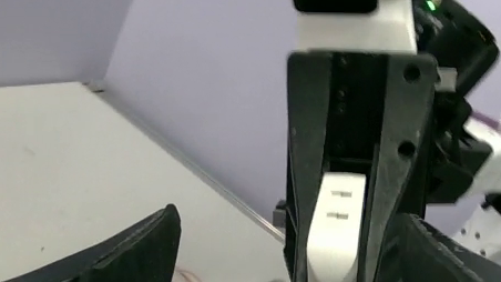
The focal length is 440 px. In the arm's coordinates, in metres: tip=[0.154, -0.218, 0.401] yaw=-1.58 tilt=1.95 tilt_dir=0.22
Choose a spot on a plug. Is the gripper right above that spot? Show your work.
Plug: at (336, 234)
Going straight down, the gripper lands: below the picture
Offset right in the picture ≈ 0.015 m
Offset up in the picture ≈ -0.005 m (measured parallel to the ground, though from here the point appears above the landing spot)
Picture right, in the arm's axes = (cos(yaw), sin(yaw)) = (cos(-1.58), sin(-1.58)) = (-0.009, -1.000)
Picture up, in the arm's axes = (-sin(yaw), cos(yaw)) = (1.000, -0.009)
Move = offset right * picture right + offset up * picture up = 0.015 * (-0.009, -1.000) + (-0.005) * (1.000, -0.009) = (-0.005, -0.015) m
Goal = tip + move = (0.154, -0.218) + (-0.005, -0.015) = (0.149, -0.233) m
Length of the move = sqrt((-0.005)^2 + (-0.015)^2) = 0.016 m
Lined up (within 0.02 m)? 0.016 < 0.02, so yes
